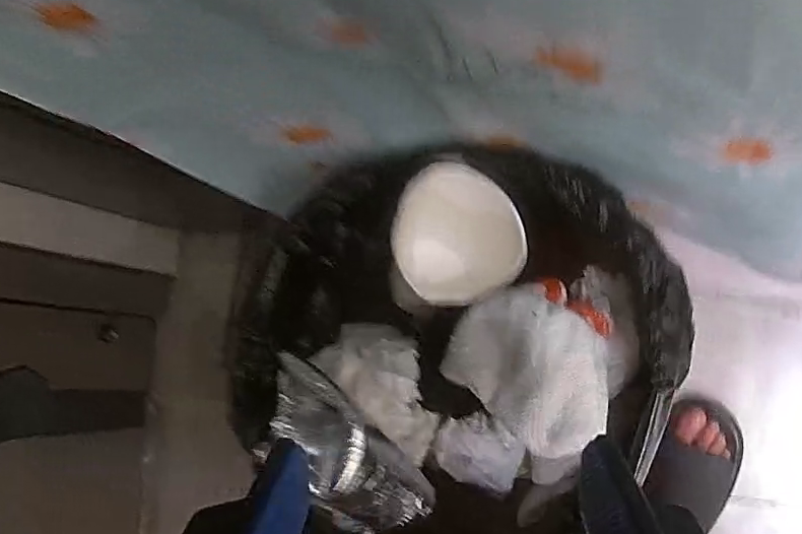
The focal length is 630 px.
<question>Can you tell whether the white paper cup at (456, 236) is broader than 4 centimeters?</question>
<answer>yes</answer>
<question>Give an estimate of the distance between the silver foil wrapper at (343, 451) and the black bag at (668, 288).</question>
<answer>17.1 centimeters</answer>
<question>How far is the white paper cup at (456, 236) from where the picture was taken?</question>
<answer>33.2 centimeters</answer>
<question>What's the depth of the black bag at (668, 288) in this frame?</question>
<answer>27.3 centimeters</answer>
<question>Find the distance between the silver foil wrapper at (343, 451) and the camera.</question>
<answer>29.2 centimeters</answer>
